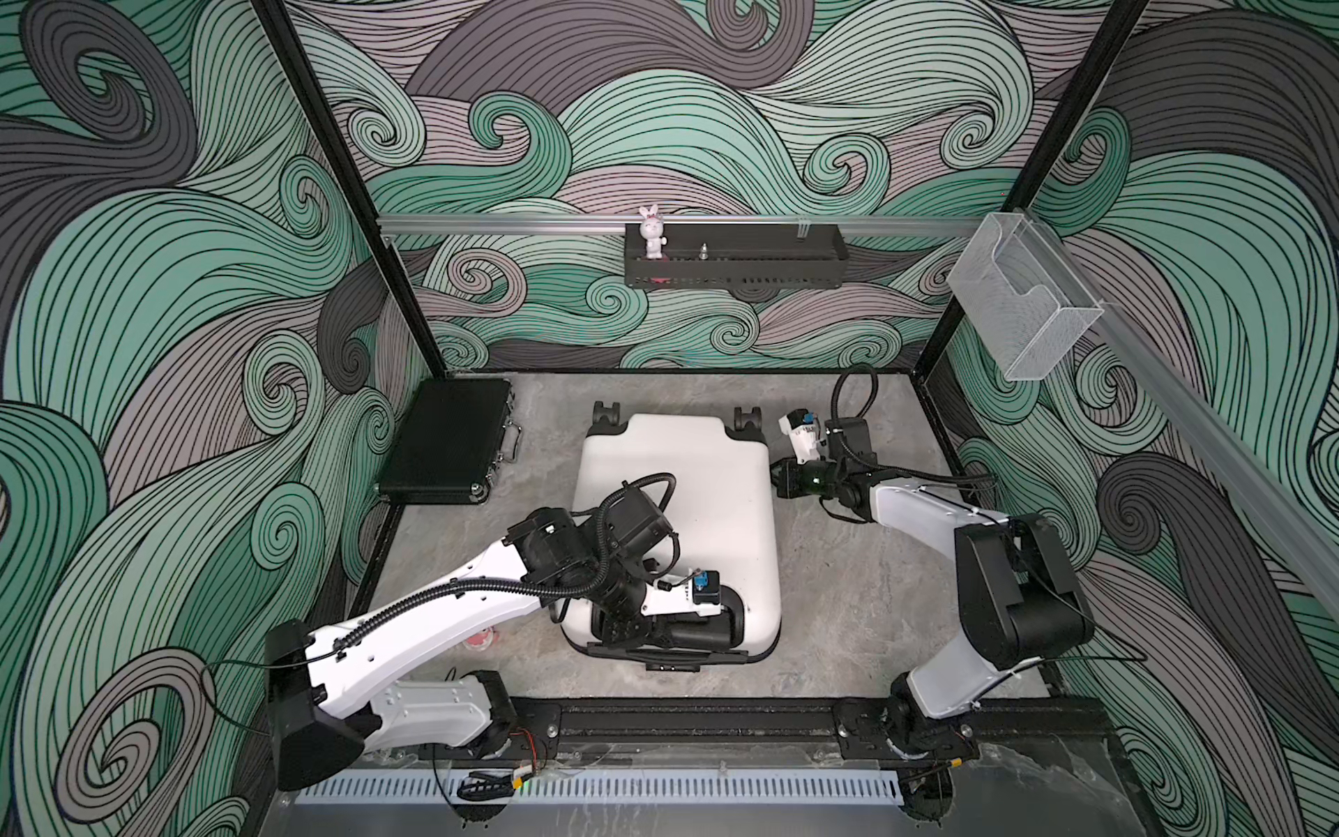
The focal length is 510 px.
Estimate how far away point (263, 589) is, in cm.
72.8
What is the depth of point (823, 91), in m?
0.818
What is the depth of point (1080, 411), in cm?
82.2
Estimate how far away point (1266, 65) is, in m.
0.570
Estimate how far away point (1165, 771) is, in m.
0.680
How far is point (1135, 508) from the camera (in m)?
0.724
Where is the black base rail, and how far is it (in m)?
(547, 729), 0.746 m
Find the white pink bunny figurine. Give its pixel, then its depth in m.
(651, 225), 0.902 m
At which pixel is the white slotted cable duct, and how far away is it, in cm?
(425, 785), 70.9 cm
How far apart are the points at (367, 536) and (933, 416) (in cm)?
126.5
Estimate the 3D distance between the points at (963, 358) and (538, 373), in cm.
98.1
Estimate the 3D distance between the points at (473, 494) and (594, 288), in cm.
50.2
